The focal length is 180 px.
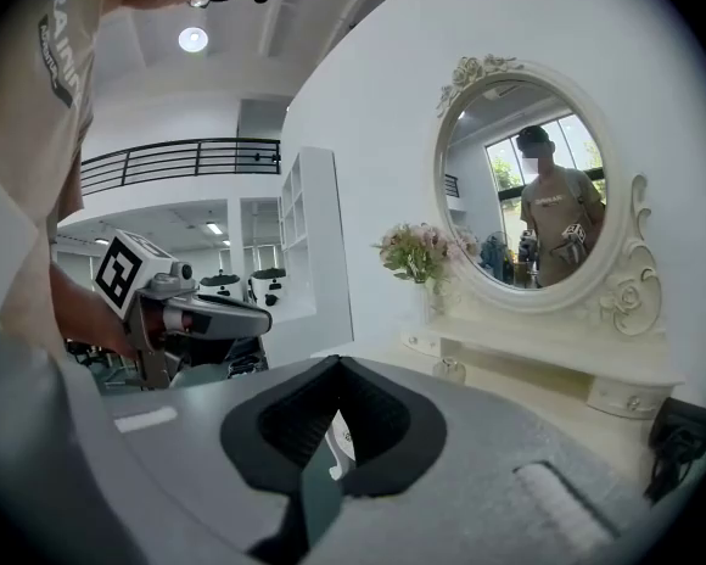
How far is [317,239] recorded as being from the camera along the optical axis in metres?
1.140

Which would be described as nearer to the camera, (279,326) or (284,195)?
(279,326)

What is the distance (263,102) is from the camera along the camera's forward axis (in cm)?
269.9

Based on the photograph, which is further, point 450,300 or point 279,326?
point 279,326

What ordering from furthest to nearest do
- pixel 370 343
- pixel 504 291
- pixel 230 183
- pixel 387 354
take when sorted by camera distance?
pixel 230 183 > pixel 370 343 > pixel 387 354 > pixel 504 291

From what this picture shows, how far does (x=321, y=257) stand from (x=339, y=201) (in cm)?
41.3

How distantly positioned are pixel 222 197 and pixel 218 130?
1604 millimetres

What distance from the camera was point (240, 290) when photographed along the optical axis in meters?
2.151

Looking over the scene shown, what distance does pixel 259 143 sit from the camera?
2.627 meters

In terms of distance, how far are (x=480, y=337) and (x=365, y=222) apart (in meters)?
0.762

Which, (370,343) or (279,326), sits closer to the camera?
(370,343)

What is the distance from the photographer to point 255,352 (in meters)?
2.010

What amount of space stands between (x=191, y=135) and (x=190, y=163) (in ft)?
2.411

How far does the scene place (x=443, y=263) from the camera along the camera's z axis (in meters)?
0.523

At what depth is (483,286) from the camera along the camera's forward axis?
1.499 feet

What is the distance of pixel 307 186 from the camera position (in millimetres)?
1082

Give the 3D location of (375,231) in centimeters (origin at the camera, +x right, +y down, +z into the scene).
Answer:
(11.6, -25.4, 90.5)

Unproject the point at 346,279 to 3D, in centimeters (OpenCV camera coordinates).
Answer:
(-4.6, -2.1, 126.3)

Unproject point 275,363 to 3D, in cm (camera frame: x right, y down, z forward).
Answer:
(-47.4, 51.3, 105.2)

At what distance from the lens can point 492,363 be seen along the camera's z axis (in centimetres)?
42.4

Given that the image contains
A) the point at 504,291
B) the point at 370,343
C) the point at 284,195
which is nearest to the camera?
the point at 504,291

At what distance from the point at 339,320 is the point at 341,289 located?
220 millimetres

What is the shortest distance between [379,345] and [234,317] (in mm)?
577
